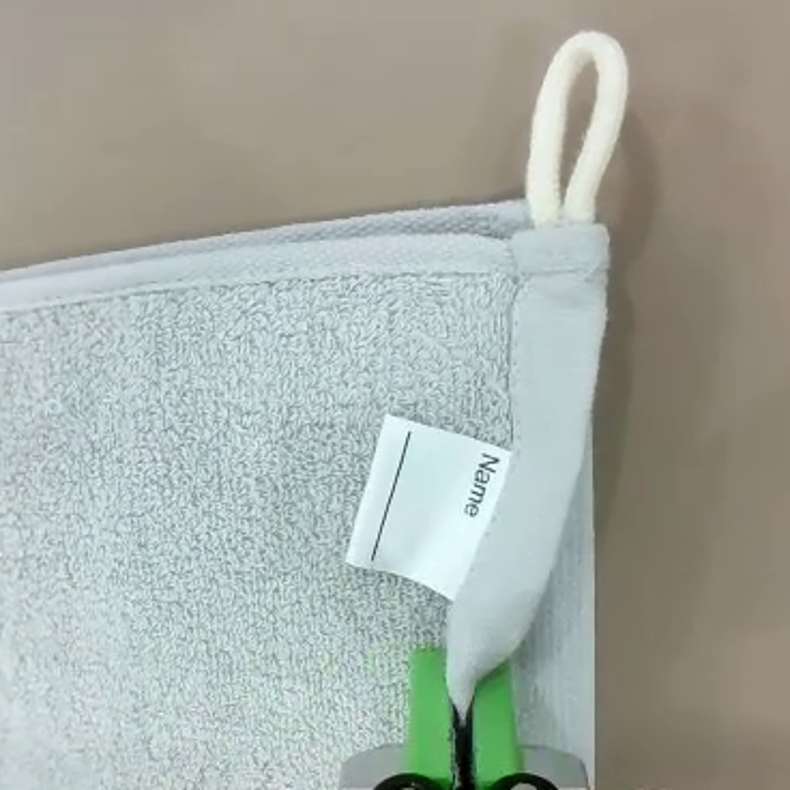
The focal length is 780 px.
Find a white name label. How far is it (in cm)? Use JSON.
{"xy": [430, 501], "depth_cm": 15.1}
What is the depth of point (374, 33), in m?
0.137
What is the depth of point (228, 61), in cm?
14.3
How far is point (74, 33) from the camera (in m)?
0.146
